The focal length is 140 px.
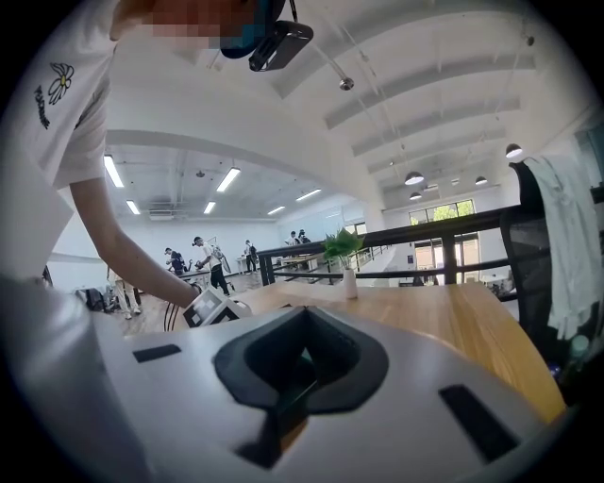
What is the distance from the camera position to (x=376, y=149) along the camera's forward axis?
361.3 centimetres

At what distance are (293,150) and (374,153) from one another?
3.256 m

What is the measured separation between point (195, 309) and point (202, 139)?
160.5 centimetres

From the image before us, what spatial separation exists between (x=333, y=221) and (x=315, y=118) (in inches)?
133.70

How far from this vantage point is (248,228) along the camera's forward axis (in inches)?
219.30

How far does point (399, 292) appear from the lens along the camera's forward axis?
512 millimetres

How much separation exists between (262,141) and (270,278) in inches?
63.83

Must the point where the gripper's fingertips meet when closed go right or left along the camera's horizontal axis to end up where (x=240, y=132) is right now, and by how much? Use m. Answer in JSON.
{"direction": "left", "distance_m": 0.736}

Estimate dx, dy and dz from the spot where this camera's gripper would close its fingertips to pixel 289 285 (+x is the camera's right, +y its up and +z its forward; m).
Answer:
(-0.106, -0.286, 0.879)

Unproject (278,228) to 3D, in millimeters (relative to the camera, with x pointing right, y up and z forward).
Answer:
(-1142, 396, 6125)

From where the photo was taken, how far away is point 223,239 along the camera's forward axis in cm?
507.4

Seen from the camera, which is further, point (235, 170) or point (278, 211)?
point (278, 211)

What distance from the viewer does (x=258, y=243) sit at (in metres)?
5.629

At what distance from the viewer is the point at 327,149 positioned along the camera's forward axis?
2778 millimetres

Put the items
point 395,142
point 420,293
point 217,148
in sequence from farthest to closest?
1. point 395,142
2. point 217,148
3. point 420,293

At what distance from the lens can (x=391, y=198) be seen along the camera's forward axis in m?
5.375

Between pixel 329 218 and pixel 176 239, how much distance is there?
570.5 cm

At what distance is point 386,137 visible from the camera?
10.290ft

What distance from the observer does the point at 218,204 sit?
5049 millimetres

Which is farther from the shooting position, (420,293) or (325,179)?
(325,179)

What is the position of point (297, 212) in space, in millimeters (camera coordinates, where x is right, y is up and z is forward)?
(-304, 1032, 5785)

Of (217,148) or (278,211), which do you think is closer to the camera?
(217,148)

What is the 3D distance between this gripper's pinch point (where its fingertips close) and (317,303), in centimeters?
54.3

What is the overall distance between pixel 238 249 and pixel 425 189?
305.66 inches

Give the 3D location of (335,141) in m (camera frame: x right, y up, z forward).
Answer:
(0.753, 2.387, 3.129)

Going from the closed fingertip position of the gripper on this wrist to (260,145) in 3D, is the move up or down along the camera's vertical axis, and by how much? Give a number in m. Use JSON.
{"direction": "up", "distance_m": 1.185}

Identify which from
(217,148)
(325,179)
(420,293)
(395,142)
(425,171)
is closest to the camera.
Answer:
(420,293)
